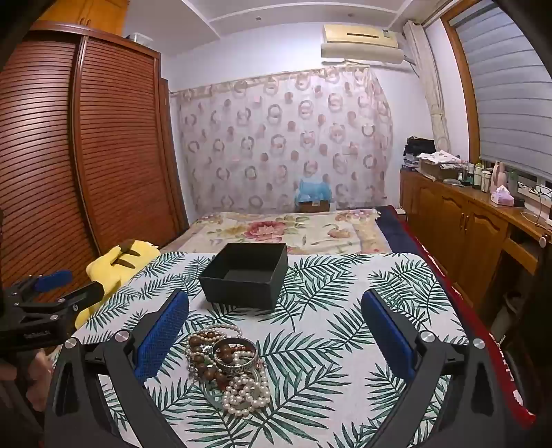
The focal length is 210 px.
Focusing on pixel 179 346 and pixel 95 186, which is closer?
pixel 179 346

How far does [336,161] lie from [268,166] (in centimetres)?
72.2

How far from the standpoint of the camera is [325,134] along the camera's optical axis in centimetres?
197.0

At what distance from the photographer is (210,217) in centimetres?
159.4

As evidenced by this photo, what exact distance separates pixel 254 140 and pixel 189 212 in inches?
46.38

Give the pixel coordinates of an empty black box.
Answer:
(245, 276)

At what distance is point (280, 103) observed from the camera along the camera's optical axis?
6.210 feet

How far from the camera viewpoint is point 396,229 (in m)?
1.13

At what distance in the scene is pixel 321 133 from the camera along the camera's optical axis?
1971 millimetres

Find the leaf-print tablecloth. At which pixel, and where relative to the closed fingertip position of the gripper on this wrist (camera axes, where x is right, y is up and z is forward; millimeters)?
[345, 310], offset (109, -85, 173)

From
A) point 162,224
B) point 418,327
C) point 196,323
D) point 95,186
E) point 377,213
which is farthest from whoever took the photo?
point 377,213

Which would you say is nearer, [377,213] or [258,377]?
[258,377]

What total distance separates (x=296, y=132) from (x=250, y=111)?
1.777 ft

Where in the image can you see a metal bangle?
(235, 355)

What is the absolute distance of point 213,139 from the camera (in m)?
2.11

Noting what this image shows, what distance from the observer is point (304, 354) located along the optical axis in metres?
0.24

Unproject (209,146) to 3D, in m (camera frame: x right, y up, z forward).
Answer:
(-0.718, 0.949, 2.141)

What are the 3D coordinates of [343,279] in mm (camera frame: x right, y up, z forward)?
(128, -88, 375)

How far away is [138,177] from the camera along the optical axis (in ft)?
3.43

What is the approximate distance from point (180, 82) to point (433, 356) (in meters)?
2.83
